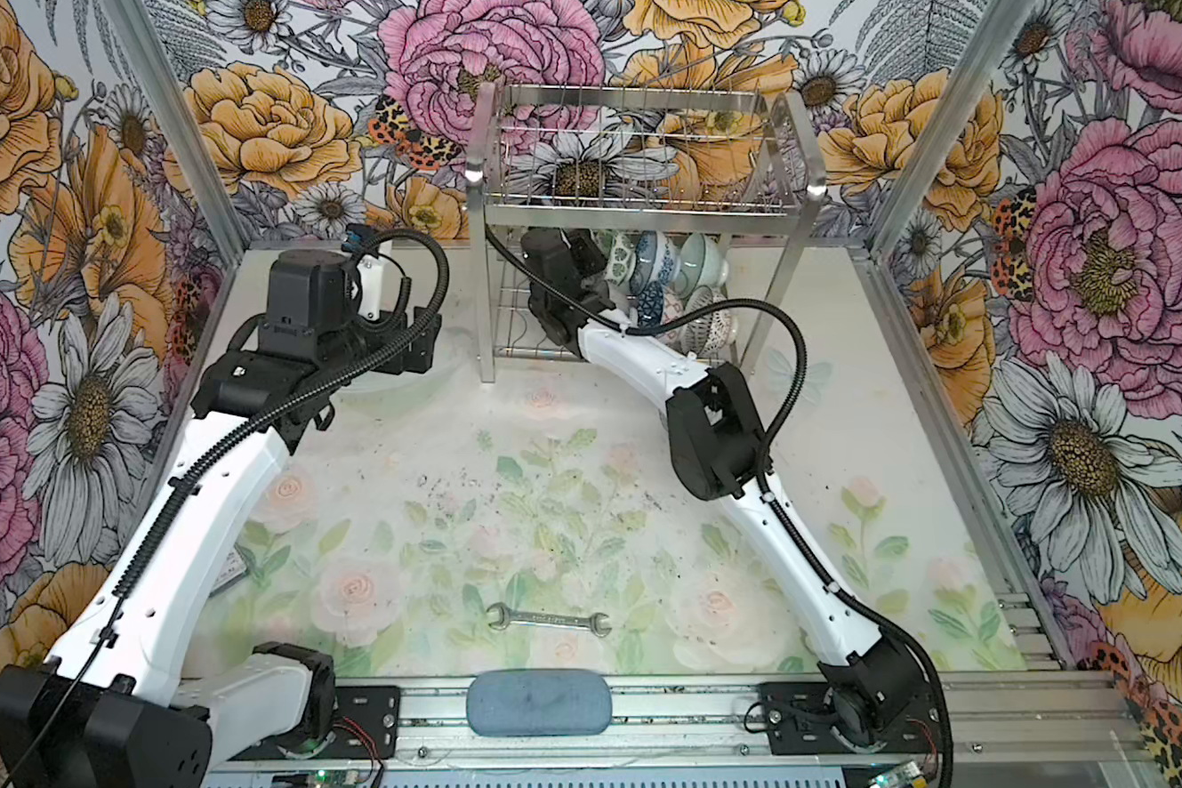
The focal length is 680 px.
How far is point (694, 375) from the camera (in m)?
0.733
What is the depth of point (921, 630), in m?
0.823
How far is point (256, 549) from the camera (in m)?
0.873
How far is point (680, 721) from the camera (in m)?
0.769
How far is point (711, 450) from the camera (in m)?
0.706
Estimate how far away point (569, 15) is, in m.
0.946
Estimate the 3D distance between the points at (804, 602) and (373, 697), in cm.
48.4
